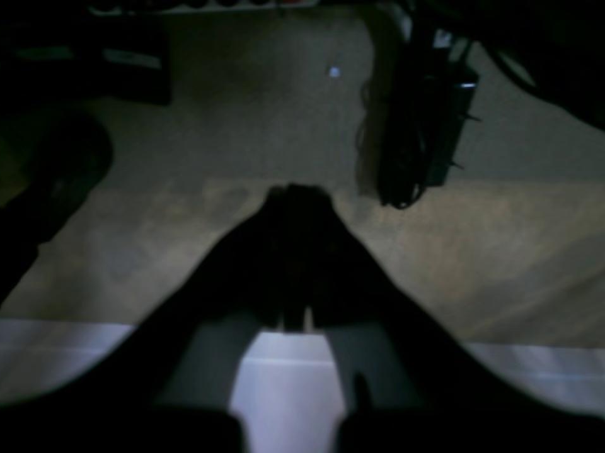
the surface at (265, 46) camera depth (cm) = 52
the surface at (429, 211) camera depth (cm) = 74
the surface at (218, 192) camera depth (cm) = 71
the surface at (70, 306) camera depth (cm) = 99
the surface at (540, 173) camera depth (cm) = 66
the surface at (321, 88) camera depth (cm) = 56
